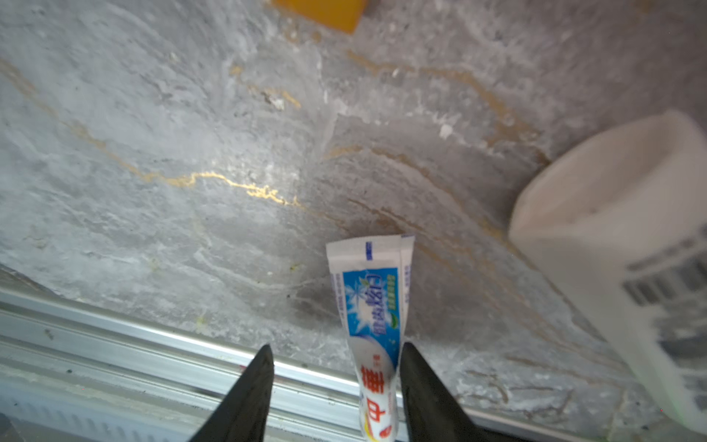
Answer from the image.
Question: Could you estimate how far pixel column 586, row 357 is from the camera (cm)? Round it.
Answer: 10 cm

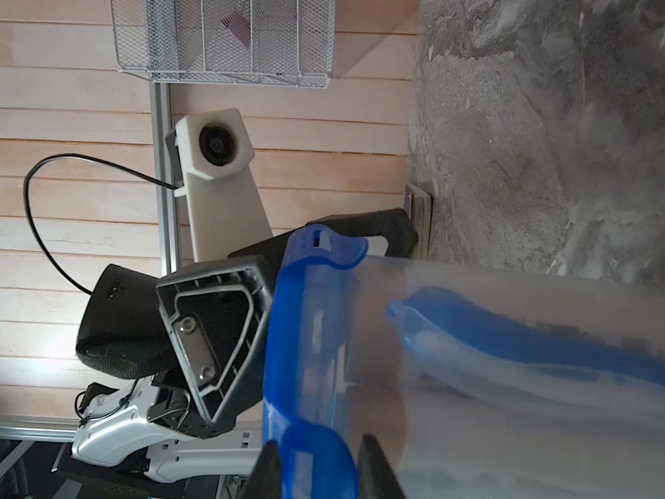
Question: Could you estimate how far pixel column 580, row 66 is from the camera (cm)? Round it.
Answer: 20 cm

